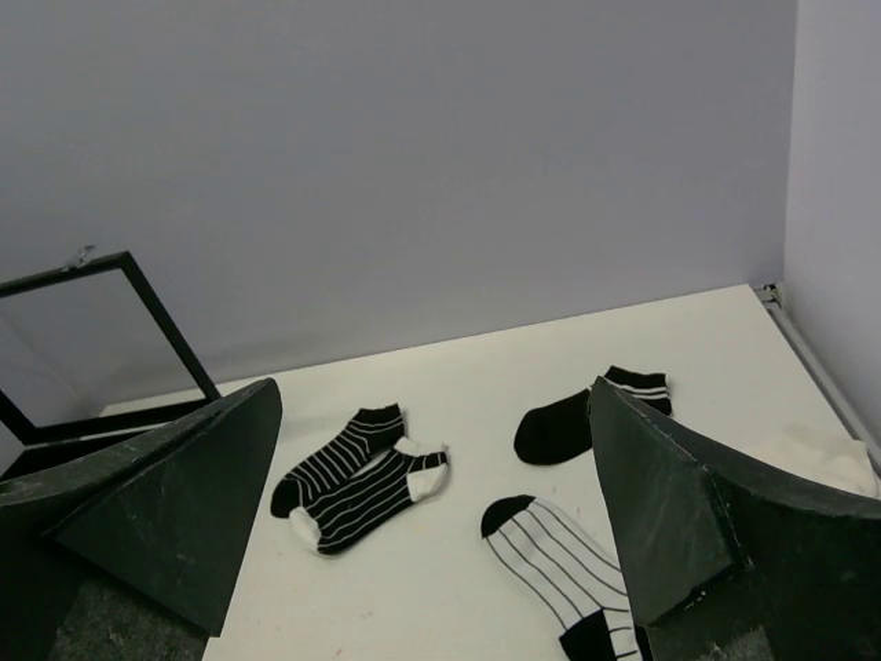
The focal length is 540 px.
(1) Which way, and how far, should the hand shift sideways to be centered on the half-rolled white striped sock at (543, 547)? Answer in cm. Just the number. Count right as positive.
Solution: 9.3
(2) What's the along-axis gap between the gripper tips and the half-rolled white striped sock at (543, 547)? Answer in cm. Just the number.
Solution: 9.1
